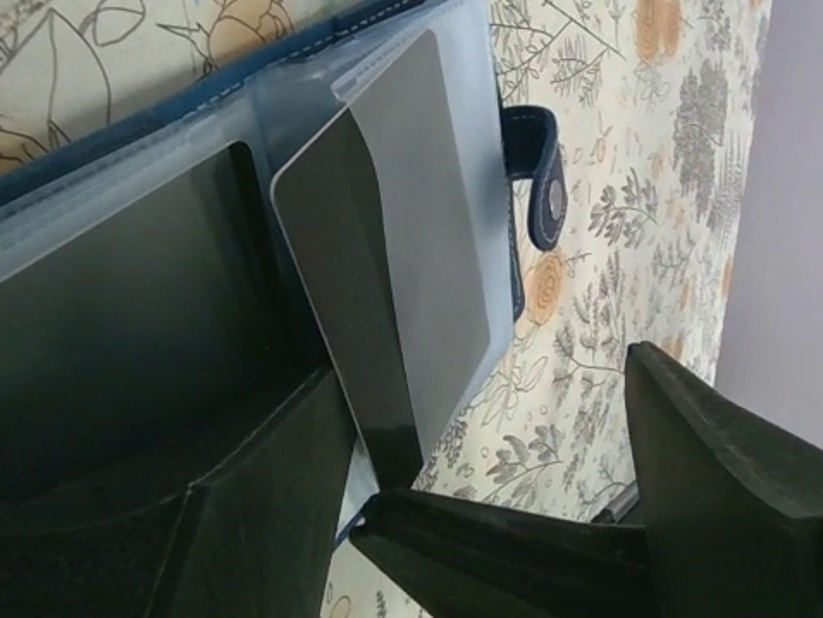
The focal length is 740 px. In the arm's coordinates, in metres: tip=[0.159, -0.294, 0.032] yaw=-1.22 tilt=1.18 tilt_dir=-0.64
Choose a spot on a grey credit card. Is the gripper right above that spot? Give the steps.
Grey credit card: at (393, 247)
Where the gripper would land: (430, 341)
Error right in the picture ≈ -0.012 m
Error up in the picture ≈ 0.025 m
Picture right, in the arm's axes = (cos(yaw), sin(yaw)) = (cos(-1.22), sin(-1.22)) = (0.344, -0.939)
Picture up, in the arm's axes = (-sin(yaw), cos(yaw)) = (0.939, 0.344)
Move = error right * picture right + error up * picture up = -0.012 * (0.344, -0.939) + 0.025 * (0.939, 0.344) = (0.019, 0.020) m
New position = tip + move = (0.159, -0.294) + (0.019, 0.020) = (0.178, -0.274) m
Length of the move = sqrt(0.019^2 + 0.020^2) = 0.028 m
Lined up (within 0.02 m)? 0.028 >= 0.02, so no
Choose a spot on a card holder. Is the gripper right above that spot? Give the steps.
Card holder: at (469, 49)
Where the gripper would land: (430, 341)
Error right in the picture ≈ 0.026 m
Error up in the picture ≈ 0.057 m
Picture right, in the arm's axes = (cos(yaw), sin(yaw)) = (cos(-1.22), sin(-1.22)) = (0.344, -0.939)
Picture up, in the arm's axes = (-sin(yaw), cos(yaw)) = (0.939, 0.344)
Move = error right * picture right + error up * picture up = 0.026 * (0.344, -0.939) + 0.057 * (0.939, 0.344) = (0.062, -0.005) m
New position = tip + move = (0.159, -0.294) + (0.062, -0.005) = (0.221, -0.299) m
Length of the move = sqrt(0.062^2 + (-0.005)^2) = 0.062 m
Lined up (within 0.02 m)? 0.062 >= 0.02, so no
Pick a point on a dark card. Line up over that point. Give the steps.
Dark card: at (100, 326)
Where the gripper would land: (430, 341)
Error right in the picture ≈ -0.066 m
Error up in the picture ≈ 0.028 m
Picture right, in the arm's axes = (cos(yaw), sin(yaw)) = (cos(-1.22), sin(-1.22)) = (0.344, -0.939)
Picture up, in the arm's axes = (-sin(yaw), cos(yaw)) = (0.939, 0.344)
Move = error right * picture right + error up * picture up = -0.066 * (0.344, -0.939) + 0.028 * (0.939, 0.344) = (0.004, 0.072) m
New position = tip + move = (0.159, -0.294) + (0.004, 0.072) = (0.163, -0.222) m
Length of the move = sqrt(0.004^2 + 0.072^2) = 0.072 m
Lined up already (within 0.02 m)? 0.072 >= 0.02, so no
